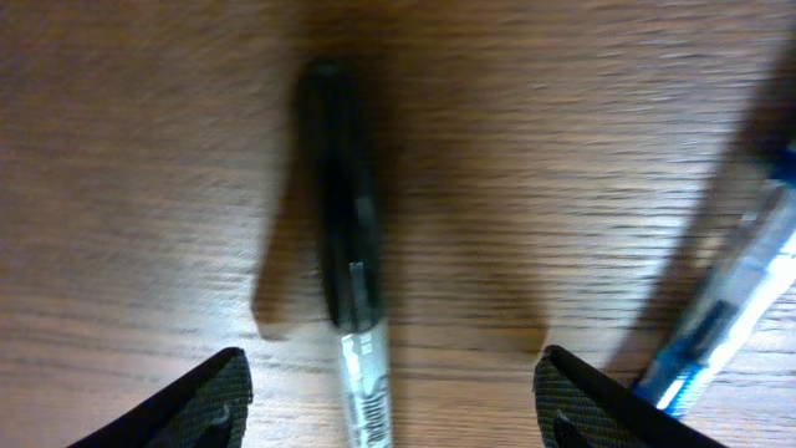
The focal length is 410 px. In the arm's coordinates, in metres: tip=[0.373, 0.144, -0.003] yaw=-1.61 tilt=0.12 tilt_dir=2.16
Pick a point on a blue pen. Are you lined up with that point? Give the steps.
Blue pen: pixel (753, 273)
Going straight down, the gripper lands at: (398, 348)
Gap right in the image ~ 0.065 m
Gap up in the image ~ 0.034 m
Image right, in the arm's axes = (cos(yaw), sin(yaw)) = (cos(-1.61), sin(-1.61)) = (-0.039, -0.999)
Image up, in the arm's axes = (-sin(yaw), cos(yaw)) = (0.999, -0.039)
Move = gap right * image right + gap up * image up = 0.065 * (-0.039, -0.999) + 0.034 * (0.999, -0.039) = (0.031, -0.066) m
Target = tip + move = (0.373, 0.144) + (0.031, -0.066) = (0.404, 0.078) m
Distance to move = sqrt(0.031**2 + (-0.066)**2) = 0.073 m
Lined up (within 0.02 m)? 0.073 >= 0.02, so no
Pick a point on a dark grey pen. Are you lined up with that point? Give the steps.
Dark grey pen: pixel (332, 136)
Going straight down, the gripper lands at: (398, 348)
Gap right in the image ~ -0.012 m
Gap up in the image ~ 0.056 m
Image right, in the arm's axes = (cos(yaw), sin(yaw)) = (cos(-1.61), sin(-1.61)) = (-0.039, -0.999)
Image up, in the arm's axes = (-sin(yaw), cos(yaw)) = (0.999, -0.039)
Move = gap right * image right + gap up * image up = -0.012 * (-0.039, -0.999) + 0.056 * (0.999, -0.039) = (0.056, 0.010) m
Target = tip + move = (0.373, 0.144) + (0.056, 0.010) = (0.429, 0.154) m
Distance to move = sqrt(0.056**2 + 0.010**2) = 0.057 m
Lined up (within 0.02 m)? 0.057 >= 0.02, so no
